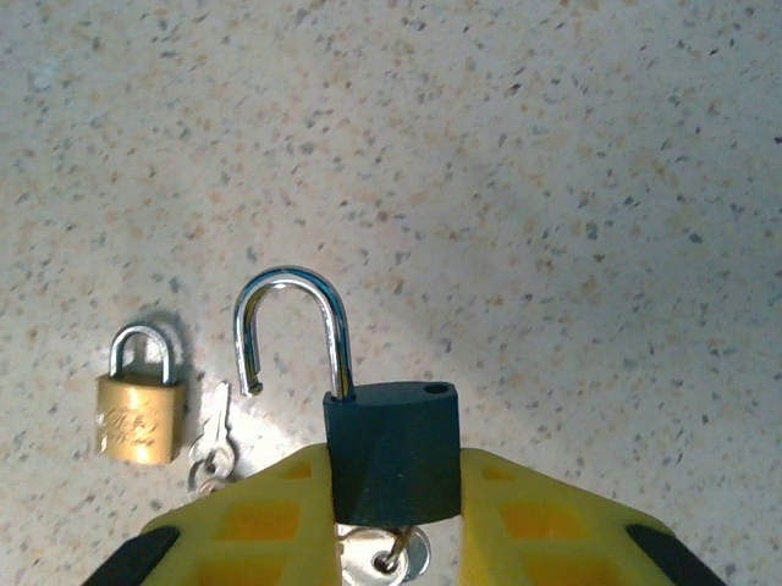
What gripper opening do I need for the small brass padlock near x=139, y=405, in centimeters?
Something like 2.5 centimeters.
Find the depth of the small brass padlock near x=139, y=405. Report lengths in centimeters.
Maybe 14.1 centimeters.
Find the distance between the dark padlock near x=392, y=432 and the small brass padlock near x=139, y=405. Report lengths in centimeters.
9.5 centimeters
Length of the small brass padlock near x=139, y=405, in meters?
That's around 0.042 meters.
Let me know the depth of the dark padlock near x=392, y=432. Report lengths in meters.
Maybe 0.084 meters.
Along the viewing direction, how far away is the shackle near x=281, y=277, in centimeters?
Roughly 8.7 centimeters.
